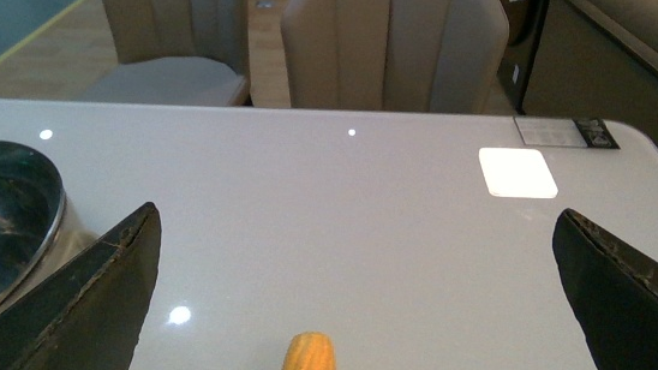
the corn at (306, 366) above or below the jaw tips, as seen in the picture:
below
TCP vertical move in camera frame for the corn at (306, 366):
down
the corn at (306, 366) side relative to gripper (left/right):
left
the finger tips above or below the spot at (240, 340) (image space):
above
